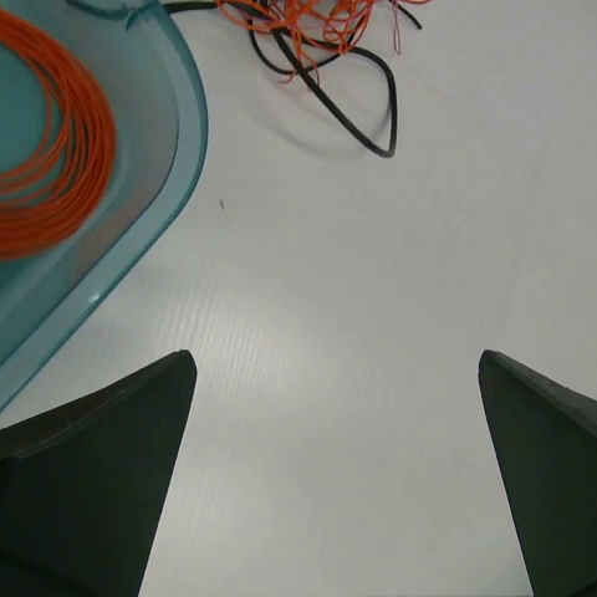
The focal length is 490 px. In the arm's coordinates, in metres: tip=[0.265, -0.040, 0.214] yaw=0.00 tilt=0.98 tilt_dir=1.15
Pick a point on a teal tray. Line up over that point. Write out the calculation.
Teal tray: pixel (6, 314)
Going straight down, the gripper lands at: (177, 326)
Offset right in the image ~ -0.095 m
Offset up in the image ~ 0.010 m
Image right, in the arm's axes = (cos(yaw), sin(yaw)) = (cos(0.00), sin(0.00)) = (1.000, 0.000)
Image up, in the arm's axes = (-sin(yaw), cos(yaw)) = (0.000, 1.000)
Move = offset right * image right + offset up * image up = -0.095 * (1.000, 0.000) + 0.010 * (0.000, 1.000) = (-0.095, 0.010) m
Target = tip + move = (0.265, -0.040) + (-0.095, 0.010) = (0.170, -0.030) m
Length of the move = sqrt((-0.095)**2 + 0.010**2) = 0.096 m
Lined up to begin with (within 0.02 m)? 0.096 >= 0.02, so no
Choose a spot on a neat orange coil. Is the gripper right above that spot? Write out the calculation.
Neat orange coil: pixel (11, 214)
Going straight down, the gripper lands at: (177, 326)
Offset right in the image ~ -0.091 m
Offset up in the image ~ 0.066 m
Image right, in the arm's axes = (cos(yaw), sin(yaw)) = (cos(0.00), sin(0.00)) = (1.000, 0.000)
Image up, in the arm's axes = (-sin(yaw), cos(yaw)) = (0.000, 1.000)
Move = offset right * image right + offset up * image up = -0.091 * (1.000, 0.000) + 0.066 * (0.000, 1.000) = (-0.091, 0.066) m
Target = tip + move = (0.265, -0.040) + (-0.091, 0.066) = (0.174, 0.026) m
Length of the move = sqrt((-0.091)**2 + 0.066**2) = 0.112 m
Lined up (within 0.02 m)? 0.112 >= 0.02, so no
